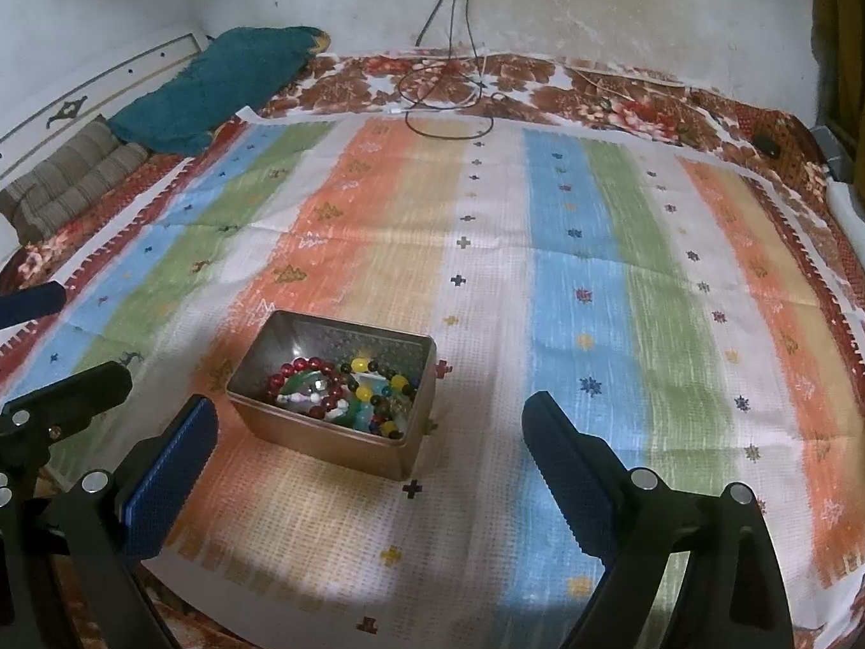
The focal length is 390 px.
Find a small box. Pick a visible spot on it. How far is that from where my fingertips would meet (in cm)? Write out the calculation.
Where the fingertips would meet: at (379, 402), depth ≈ 12.9 cm
Small box: at (290, 335), depth ≈ 34.2 cm
Ahead = object depth − fingertip depth = 34.2 − 12.9 = 21.3 cm
Right of the fingertips ≈ -7.7 cm
Down from the fingertips ≈ 0.0 cm
Straight-line distance = √(ahead² + right² + down²) = √(21.3² + (-7.7)² + 0.0²) = 22.6 cm
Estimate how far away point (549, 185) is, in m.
0.534
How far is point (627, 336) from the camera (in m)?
0.337
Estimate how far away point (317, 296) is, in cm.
42.3
